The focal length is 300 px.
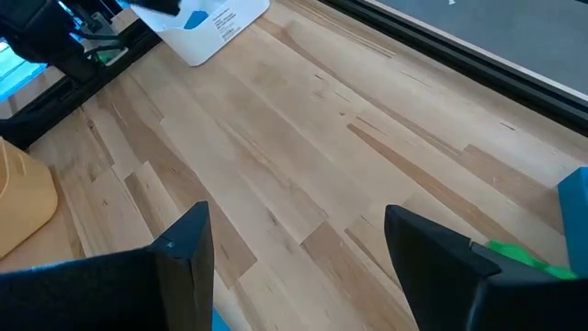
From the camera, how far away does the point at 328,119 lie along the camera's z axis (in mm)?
375

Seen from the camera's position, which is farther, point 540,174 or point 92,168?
point 92,168

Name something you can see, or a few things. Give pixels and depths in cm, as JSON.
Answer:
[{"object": "yellow tray", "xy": [18, 202], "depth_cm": 38.1}]

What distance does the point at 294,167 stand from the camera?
35.7 centimetres

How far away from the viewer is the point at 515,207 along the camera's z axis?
27.5 centimetres

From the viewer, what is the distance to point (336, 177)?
1.105ft

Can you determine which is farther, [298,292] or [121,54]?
[121,54]

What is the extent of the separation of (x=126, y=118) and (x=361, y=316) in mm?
454

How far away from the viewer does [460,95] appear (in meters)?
0.340

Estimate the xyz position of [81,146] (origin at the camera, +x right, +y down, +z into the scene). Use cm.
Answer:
(-35.7, -3.2, 48.2)

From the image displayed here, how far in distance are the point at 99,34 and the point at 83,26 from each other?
2.9 centimetres

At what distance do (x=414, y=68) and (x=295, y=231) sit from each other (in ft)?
0.813

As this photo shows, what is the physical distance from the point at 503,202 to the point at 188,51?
0.462 m

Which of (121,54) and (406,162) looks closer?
(406,162)

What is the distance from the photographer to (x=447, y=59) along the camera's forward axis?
0.359 m

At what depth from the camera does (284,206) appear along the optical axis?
33.9 centimetres

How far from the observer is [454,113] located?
1.089 ft

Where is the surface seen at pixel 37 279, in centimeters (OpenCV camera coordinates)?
(-3.6, 1.5, 4.1)
